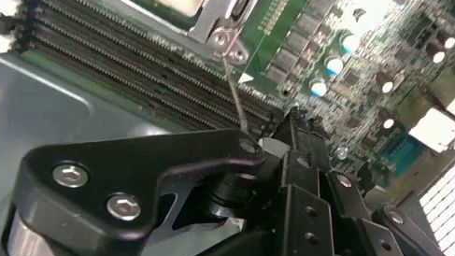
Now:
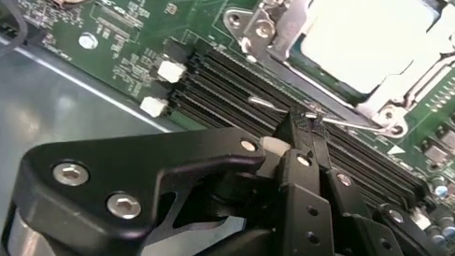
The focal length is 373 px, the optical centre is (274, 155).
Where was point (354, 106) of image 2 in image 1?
[187, 31]
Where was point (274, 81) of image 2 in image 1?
[115, 16]
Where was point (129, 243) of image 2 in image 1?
on the gripper
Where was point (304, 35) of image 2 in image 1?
out of view
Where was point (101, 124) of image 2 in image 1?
out of view
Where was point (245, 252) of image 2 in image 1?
on the gripper
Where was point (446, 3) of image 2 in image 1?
out of view
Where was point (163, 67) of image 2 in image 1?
out of view
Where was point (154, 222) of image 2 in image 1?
on the gripper
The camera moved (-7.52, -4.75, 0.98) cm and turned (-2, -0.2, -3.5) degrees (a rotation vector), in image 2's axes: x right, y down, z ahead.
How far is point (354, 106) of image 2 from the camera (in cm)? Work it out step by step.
Same point in image 1: (187, 31)
Lens distortion: small
With the camera's turn undone = (187, 31) rotated by (2, 0.2, 3.5) degrees = (196, 11)
Parallax in x = 196 - 354 = -158 px
Pixels from centre = 196 - 274 = -78 px
Depth = (focal length * move right - pixels from centre * move ahead) / parallax = (373 * (-7.52) - (-78) * 0.98) / (-158) = (-2804.96 - (-76.44)) / (-158) = -2728.52 / (-158) = 17.3 cm
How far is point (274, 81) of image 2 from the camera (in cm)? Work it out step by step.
Same point in image 1: (115, 16)
Lens distortion: small
With the camera's turn undone = (115, 16) rotated by (2, 0.2, 3.5) degrees = (124, -8)
Parallax in x = 124 - 274 = -150 px
Pixels from centre = 124 - 274 = -150 px
Depth = (focal length * move right - pixels from centre * move ahead) / parallax = (373 * (-7.52) - (-150) * 0.98) / (-150) = (-2804.96 - (-147)) / (-150) = -2657.96 / (-150) = 17.7 cm
